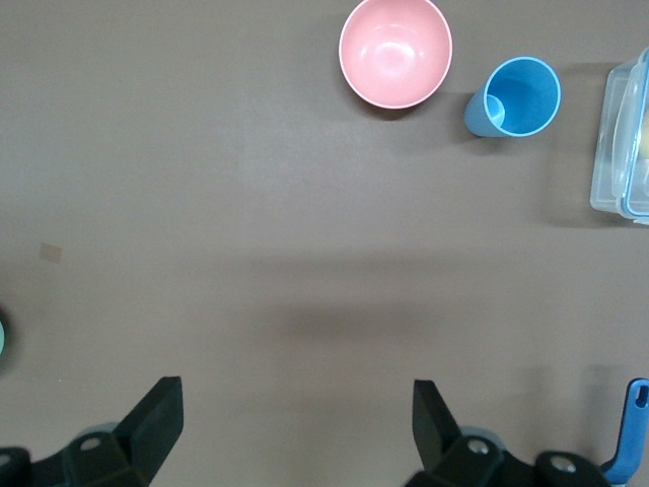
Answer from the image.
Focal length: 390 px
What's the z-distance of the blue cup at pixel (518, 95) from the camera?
47.9 cm.
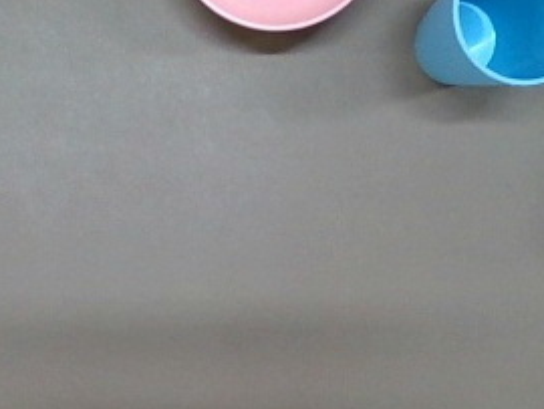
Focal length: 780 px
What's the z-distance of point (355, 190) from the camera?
55.8 cm.
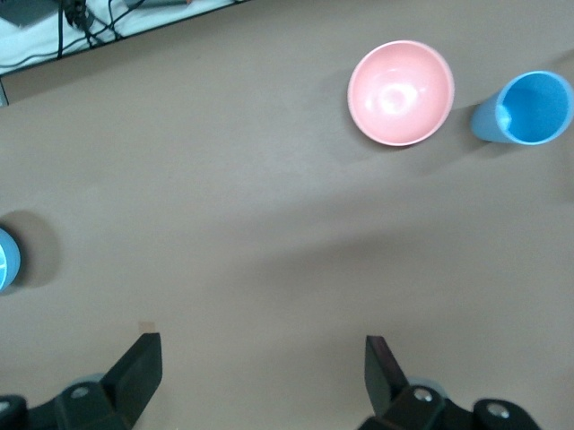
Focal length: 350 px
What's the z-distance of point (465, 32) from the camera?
48.8 cm.
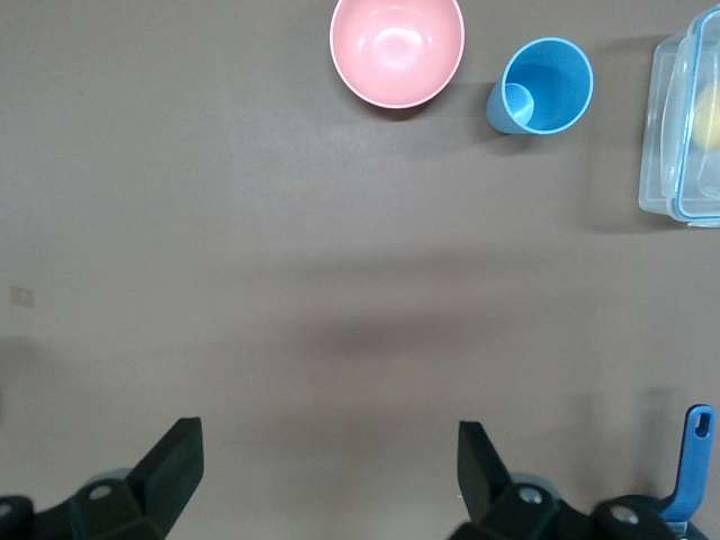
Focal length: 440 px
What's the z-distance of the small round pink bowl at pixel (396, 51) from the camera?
47.2 cm.
